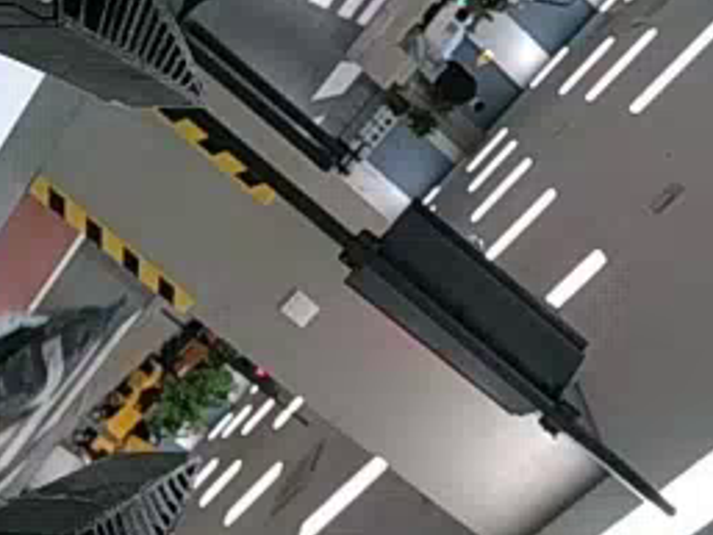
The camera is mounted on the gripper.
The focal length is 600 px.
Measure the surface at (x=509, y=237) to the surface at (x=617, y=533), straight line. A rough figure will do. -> ~4.4 metres
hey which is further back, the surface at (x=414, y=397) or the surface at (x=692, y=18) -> the surface at (x=692, y=18)
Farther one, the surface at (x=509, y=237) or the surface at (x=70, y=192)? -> I'd go with the surface at (x=509, y=237).
